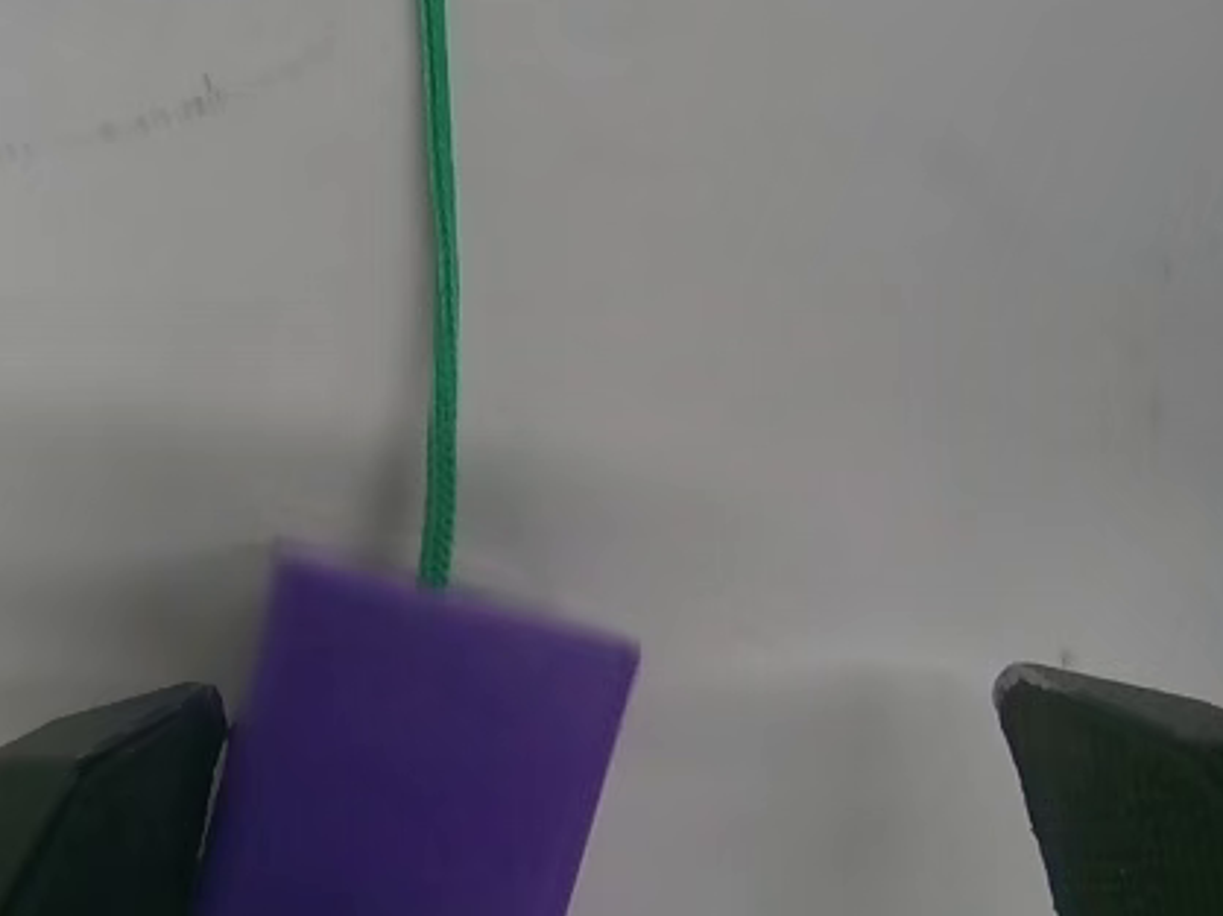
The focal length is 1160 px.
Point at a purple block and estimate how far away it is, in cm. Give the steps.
Position in the image: (422, 744)
Endpoints: (235, 736), (589, 829)
Size in the image = √((589 - 235)² + (829 - 736)²) = 366 px
Physical size ≈ 2.8 cm
Distance from the camera = focal length · physical size / size in the image = 1160 · 2.8 / 366 = 8.9 cm
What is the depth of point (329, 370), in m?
0.106
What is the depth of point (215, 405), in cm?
10.5
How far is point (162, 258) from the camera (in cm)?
10.5
